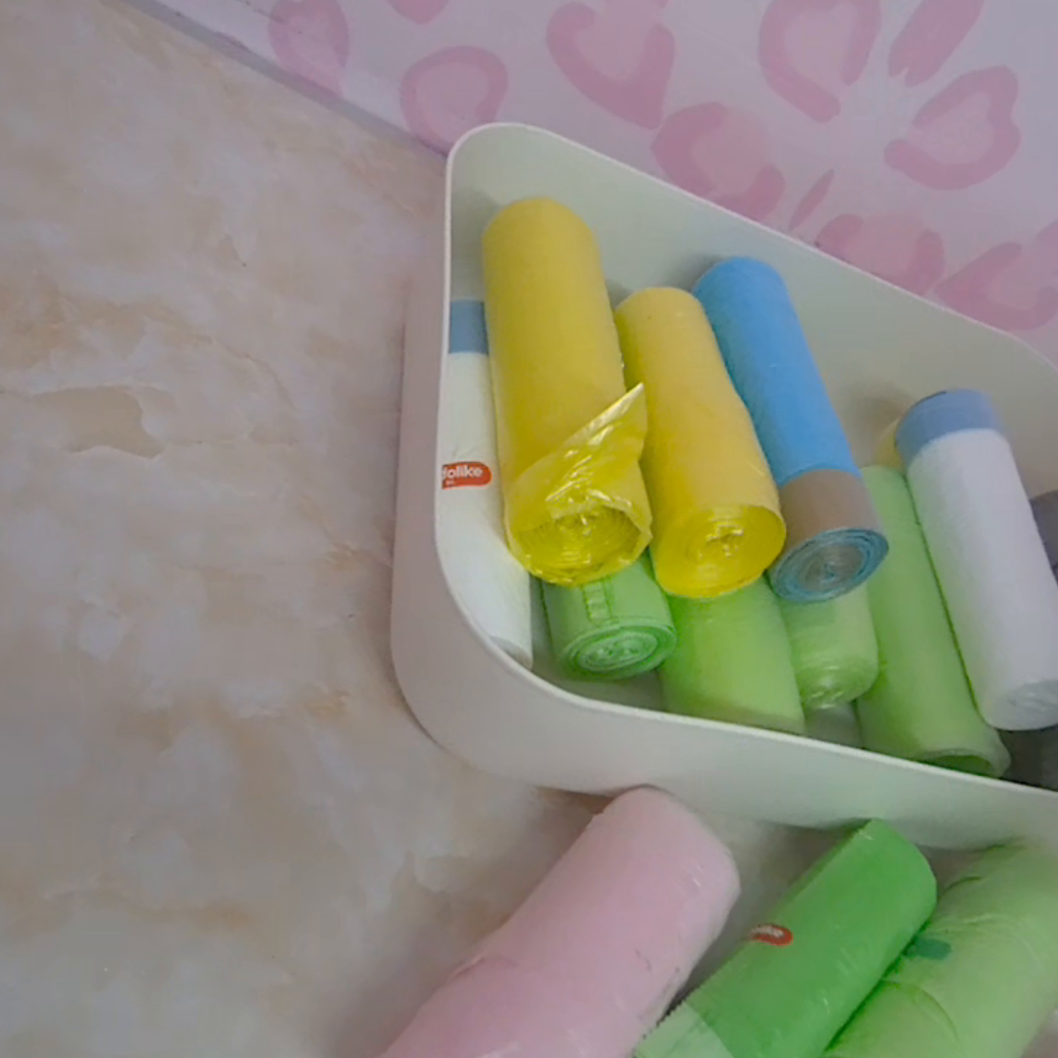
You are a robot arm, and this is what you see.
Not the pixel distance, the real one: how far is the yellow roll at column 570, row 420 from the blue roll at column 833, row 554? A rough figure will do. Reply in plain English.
Measured point to point, the yellow roll at column 570, row 420 and the blue roll at column 833, row 554 are 11 centimetres apart.
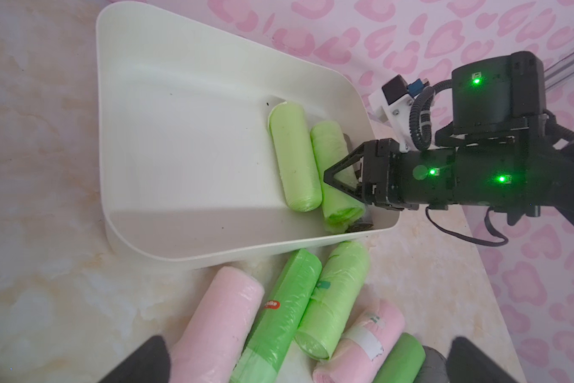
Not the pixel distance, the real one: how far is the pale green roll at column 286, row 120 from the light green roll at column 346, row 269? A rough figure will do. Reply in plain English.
Measured point to point, the pale green roll at column 286, row 120 and the light green roll at column 346, row 269 are 20 centimetres apart.
